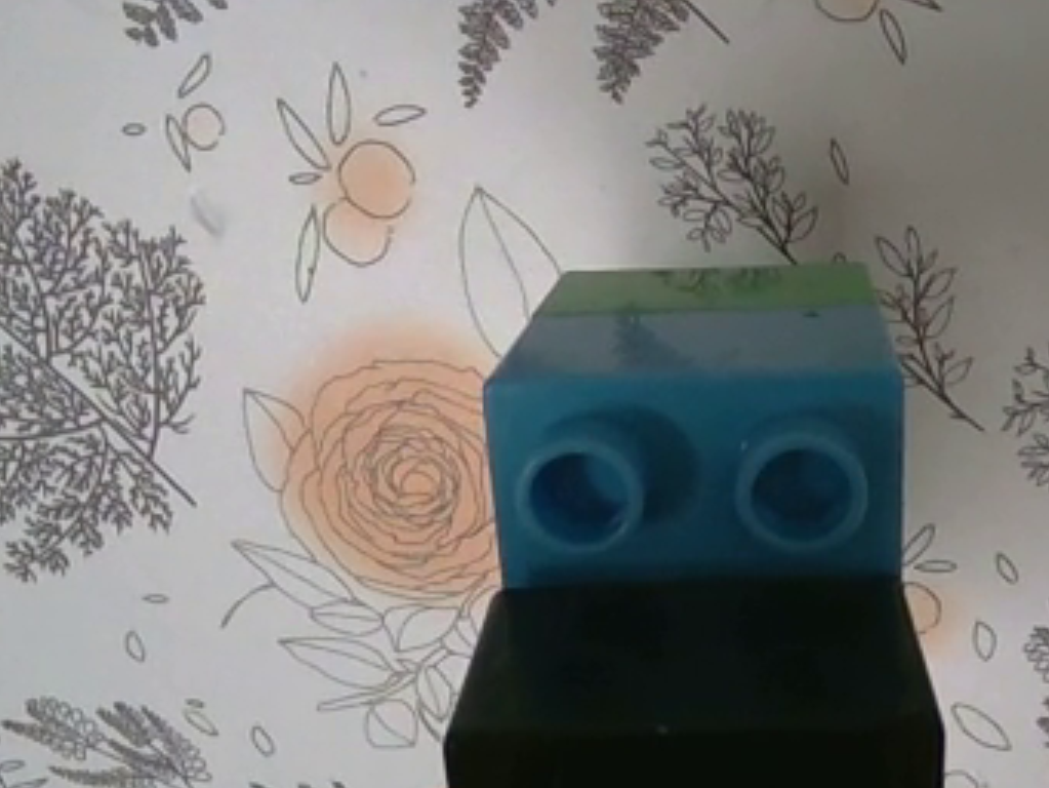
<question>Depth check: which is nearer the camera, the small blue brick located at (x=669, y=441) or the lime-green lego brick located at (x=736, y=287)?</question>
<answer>Closer: the small blue brick</answer>
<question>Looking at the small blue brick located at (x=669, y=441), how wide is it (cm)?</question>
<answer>The small blue brick located at (x=669, y=441): about 3.0 centimeters.</answer>
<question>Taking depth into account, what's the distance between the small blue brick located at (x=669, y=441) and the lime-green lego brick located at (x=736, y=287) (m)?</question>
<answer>About 0.032 meters, straight-line.</answer>
